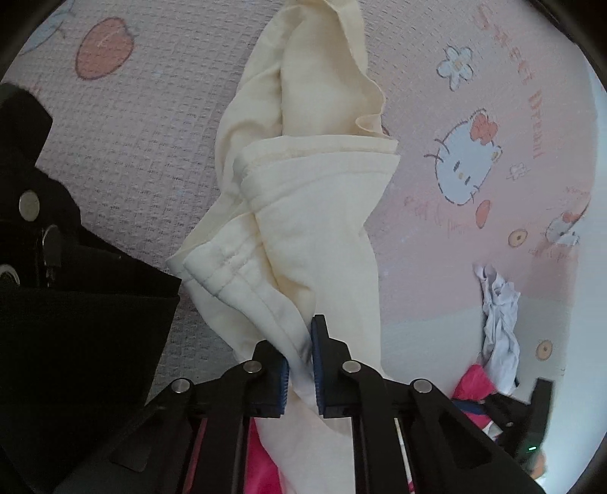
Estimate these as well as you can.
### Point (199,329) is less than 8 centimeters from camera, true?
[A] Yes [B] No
[B]

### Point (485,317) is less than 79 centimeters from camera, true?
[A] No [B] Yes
[B]

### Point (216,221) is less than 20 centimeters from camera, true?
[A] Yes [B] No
[A]

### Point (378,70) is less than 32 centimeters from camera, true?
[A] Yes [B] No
[A]

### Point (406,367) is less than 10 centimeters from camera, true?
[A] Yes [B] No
[B]

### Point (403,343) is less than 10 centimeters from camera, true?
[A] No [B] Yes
[A]

